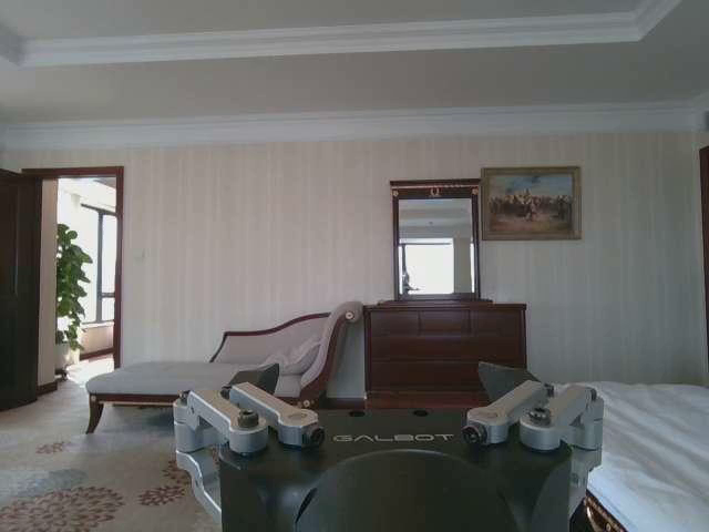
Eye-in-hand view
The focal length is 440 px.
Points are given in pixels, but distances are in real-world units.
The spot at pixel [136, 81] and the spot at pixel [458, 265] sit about 9ft from each other.
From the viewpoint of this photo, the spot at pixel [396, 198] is 12ft away.
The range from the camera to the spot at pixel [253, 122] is 12ft.
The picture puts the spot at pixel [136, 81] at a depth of 10ft.
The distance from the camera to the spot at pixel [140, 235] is 12ft.
